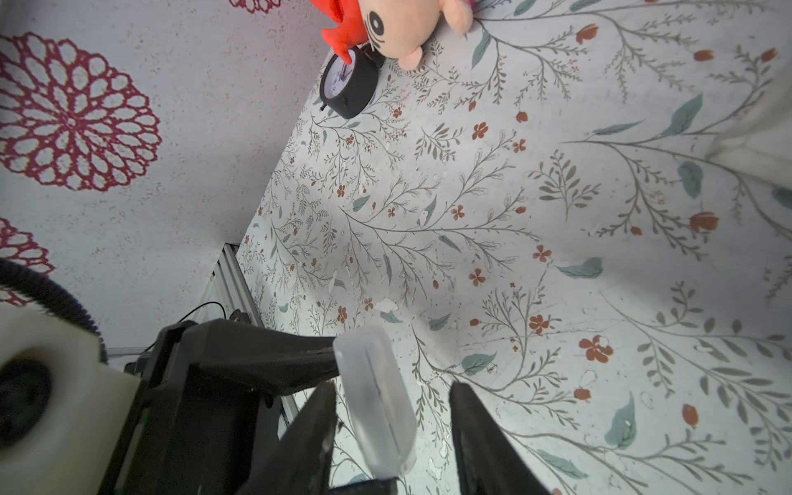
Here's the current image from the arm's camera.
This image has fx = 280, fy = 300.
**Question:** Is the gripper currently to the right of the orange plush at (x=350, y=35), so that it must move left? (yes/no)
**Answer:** yes

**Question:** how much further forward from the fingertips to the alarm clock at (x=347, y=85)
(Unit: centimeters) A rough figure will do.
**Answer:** about 37 cm

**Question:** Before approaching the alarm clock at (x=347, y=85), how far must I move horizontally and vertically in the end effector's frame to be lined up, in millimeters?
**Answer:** 65 mm left, 98 mm up

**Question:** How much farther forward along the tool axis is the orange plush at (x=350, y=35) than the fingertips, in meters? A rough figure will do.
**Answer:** about 0.39 m

